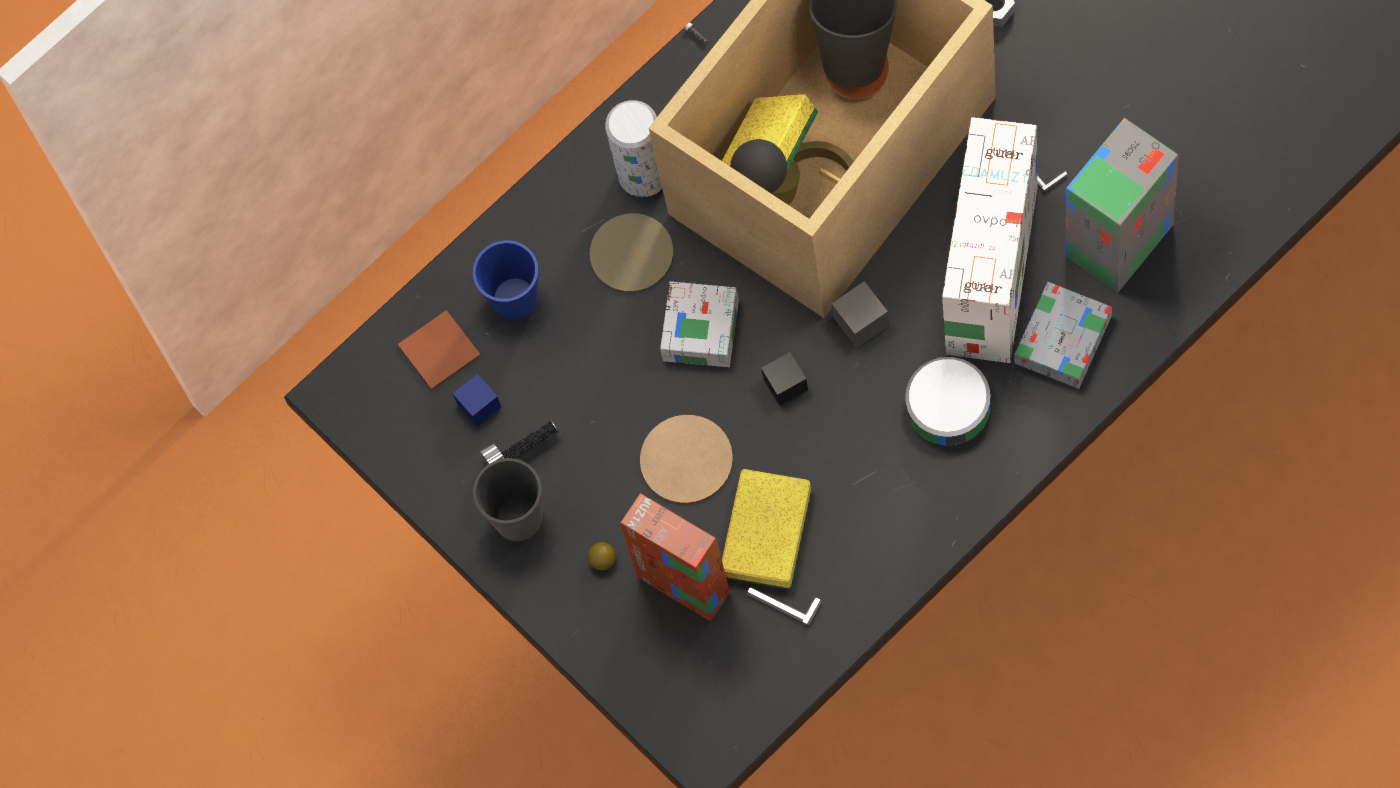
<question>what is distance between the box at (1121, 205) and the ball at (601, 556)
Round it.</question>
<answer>Roughly 2 feet in a straight line.</answer>
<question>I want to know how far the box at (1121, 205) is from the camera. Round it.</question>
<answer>Depth: 13 feet.</answer>
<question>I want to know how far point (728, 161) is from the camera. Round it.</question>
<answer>Somewhere near 13 feet.</answer>
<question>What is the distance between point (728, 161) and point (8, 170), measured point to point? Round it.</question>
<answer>It comes to 4 feet.</answer>
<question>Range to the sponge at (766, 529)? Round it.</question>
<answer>About 13 feet.</answer>
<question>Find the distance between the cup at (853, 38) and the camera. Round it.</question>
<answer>Maybe 13 feet.</answer>
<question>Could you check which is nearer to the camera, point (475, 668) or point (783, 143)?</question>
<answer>The closer one is point (783, 143).</answer>
